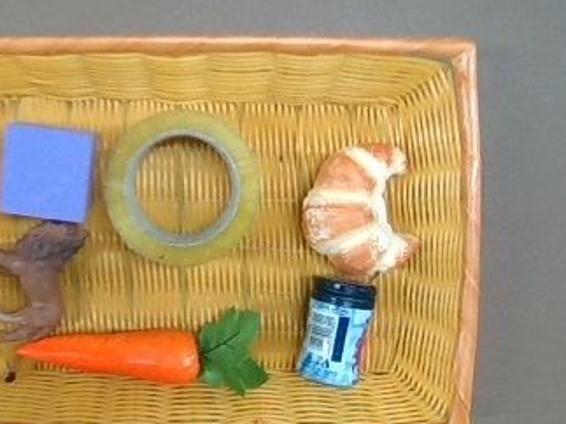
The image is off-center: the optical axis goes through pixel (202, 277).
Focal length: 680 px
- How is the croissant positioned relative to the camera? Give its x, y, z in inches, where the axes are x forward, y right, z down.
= (19.2, 4.1, -1.3)
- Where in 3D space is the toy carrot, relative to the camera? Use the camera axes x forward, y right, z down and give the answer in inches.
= (20.5, 0.4, 2.4)
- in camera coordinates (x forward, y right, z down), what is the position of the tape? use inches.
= (19.3, -0.7, -0.8)
